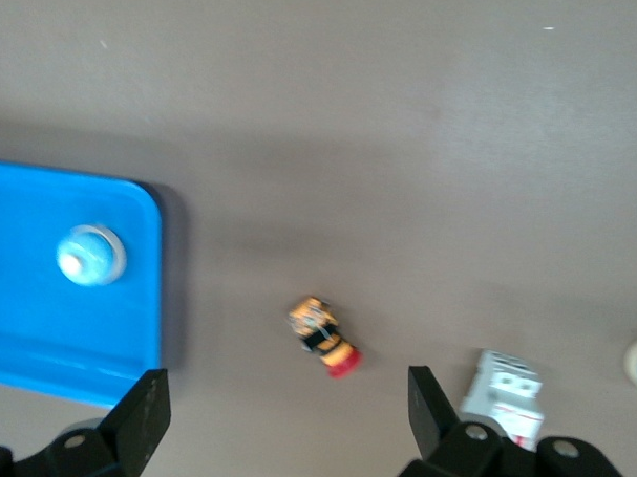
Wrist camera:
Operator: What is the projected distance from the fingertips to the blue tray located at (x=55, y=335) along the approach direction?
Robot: 31.4cm
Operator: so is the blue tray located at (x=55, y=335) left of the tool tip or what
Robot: Yes
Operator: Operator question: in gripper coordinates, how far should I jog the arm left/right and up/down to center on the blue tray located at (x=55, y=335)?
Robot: 30.0cm left, 10.9cm down
